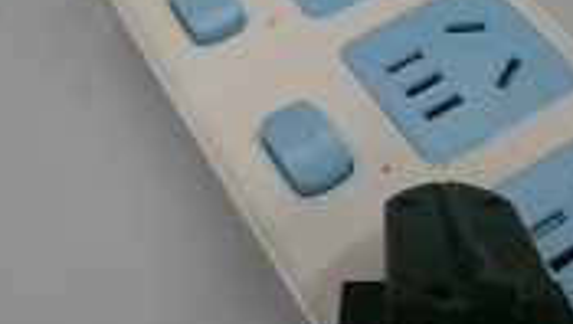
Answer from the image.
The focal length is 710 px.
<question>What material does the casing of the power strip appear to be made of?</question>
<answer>The casing appears to be made of plastic.</answer>
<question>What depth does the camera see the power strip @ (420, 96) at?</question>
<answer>about 13.1 cm</answer>
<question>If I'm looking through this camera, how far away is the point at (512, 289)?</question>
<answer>about 7.4 cm</answer>
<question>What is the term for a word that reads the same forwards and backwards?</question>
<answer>A palindrome</answer>
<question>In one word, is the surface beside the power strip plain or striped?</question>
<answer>Plain</answer>
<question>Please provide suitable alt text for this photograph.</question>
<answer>A dark gripper is positioned over a pale power strip with blue switches and sockets.</answer>
